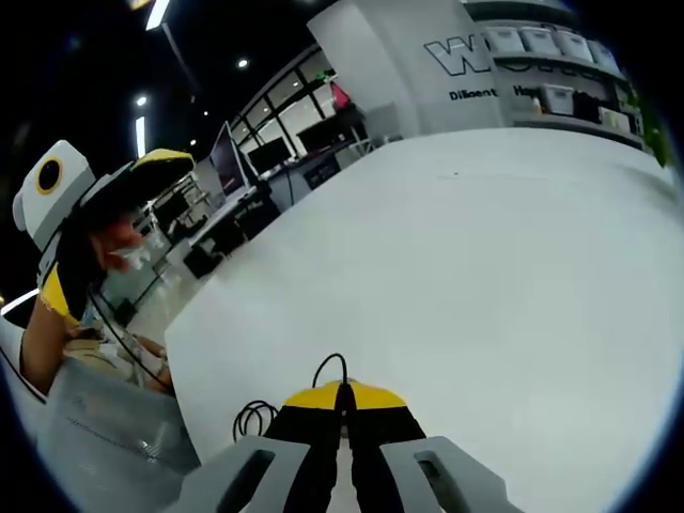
Q1. Along the viewing direction, how far away is the spot at 184,113? [mm]
A1. 2267 mm

Q2. Range to the spot at 461,160? [mm]
A2. 438 mm

Q3. Say how far the spot at 507,382 is from the spot at 502,352. [mm]
A3. 24 mm

Q4. How far back from the lens is the spot at 507,382? [mm]
A4. 108 mm

Q5. How far would I have to move to get from the spot at 184,113 to the spot at 461,160 in a straight line? [mm]
A5. 4088 mm

Q6. quick check: the spot at 199,424 or the spot at 198,138 closer to cam?
A6. The spot at 199,424

